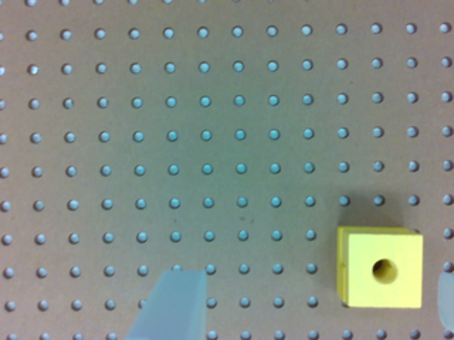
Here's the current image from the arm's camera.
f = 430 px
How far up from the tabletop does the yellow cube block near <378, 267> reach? 35 mm
